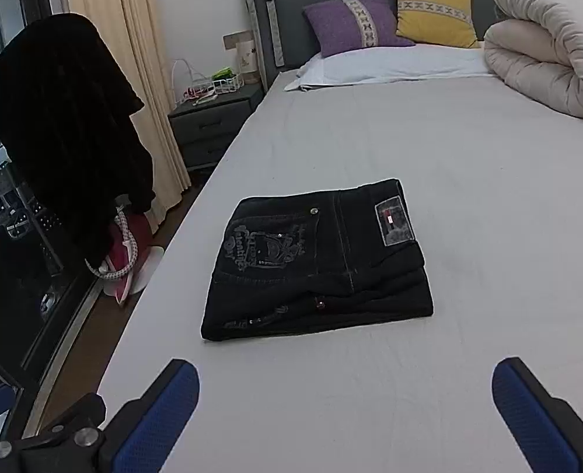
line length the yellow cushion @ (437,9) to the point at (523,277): 1.52 metres
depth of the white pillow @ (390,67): 1.24 metres
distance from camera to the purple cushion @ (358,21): 1.42 metres
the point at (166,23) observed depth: 1.80 metres
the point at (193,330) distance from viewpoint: 0.47 metres
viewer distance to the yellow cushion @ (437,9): 1.35 metres
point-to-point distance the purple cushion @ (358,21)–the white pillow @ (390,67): 0.39 metres
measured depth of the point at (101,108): 1.19 metres
